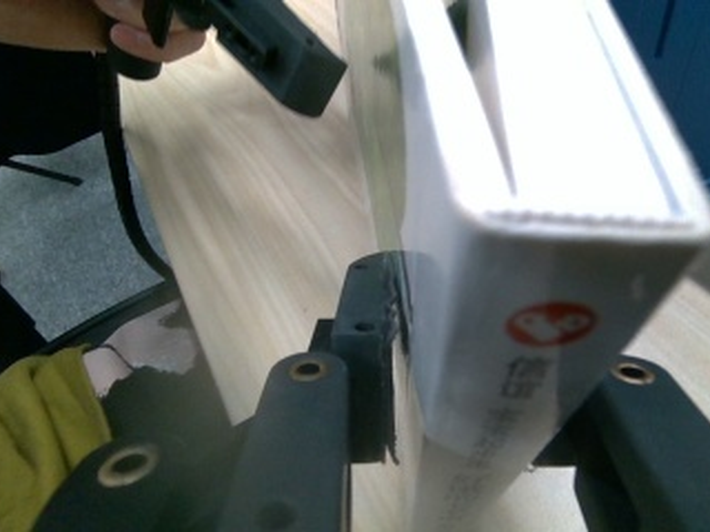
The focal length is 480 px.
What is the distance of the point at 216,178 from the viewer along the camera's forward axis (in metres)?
0.26

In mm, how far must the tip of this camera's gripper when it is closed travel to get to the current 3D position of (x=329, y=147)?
158

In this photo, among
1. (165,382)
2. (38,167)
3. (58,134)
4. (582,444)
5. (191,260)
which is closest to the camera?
(582,444)

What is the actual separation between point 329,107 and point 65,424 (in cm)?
21.5

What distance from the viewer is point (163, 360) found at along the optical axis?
0.927 ft

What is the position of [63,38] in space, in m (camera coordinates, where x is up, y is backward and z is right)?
(0.111, -0.247, -0.141)

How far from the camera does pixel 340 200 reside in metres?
0.22

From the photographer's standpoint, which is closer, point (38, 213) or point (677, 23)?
point (677, 23)

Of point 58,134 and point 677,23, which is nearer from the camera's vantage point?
point 677,23

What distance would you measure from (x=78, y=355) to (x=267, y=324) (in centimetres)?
14.9

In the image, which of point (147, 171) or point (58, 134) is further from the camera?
point (58, 134)

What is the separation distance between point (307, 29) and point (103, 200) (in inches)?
64.13

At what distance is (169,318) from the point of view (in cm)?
30.9

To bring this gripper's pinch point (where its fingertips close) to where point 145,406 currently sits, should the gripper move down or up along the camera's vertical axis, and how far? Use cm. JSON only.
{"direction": "down", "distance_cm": 6.4}

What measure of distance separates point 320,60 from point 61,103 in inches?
59.47

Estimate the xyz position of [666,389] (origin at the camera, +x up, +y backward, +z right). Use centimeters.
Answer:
(-1.7, -6.3, 4.4)

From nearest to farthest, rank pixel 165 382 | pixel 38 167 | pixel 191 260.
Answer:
pixel 191 260 → pixel 165 382 → pixel 38 167

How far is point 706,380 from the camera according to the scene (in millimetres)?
136

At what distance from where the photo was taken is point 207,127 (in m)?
0.29

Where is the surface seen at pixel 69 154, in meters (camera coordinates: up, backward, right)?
(0.398, -1.798, -1.005)

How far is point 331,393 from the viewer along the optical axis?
6.5 cm

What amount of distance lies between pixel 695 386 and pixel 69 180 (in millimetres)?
1877

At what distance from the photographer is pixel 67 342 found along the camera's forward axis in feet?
1.35

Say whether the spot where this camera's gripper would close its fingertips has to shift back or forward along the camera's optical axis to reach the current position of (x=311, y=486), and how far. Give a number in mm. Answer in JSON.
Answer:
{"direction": "back", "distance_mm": 63}

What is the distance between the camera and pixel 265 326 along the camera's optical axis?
0.632ft

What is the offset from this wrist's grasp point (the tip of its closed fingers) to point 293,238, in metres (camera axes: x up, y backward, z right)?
(0.019, -0.107, -0.046)

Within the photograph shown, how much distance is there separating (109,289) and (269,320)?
1.28m
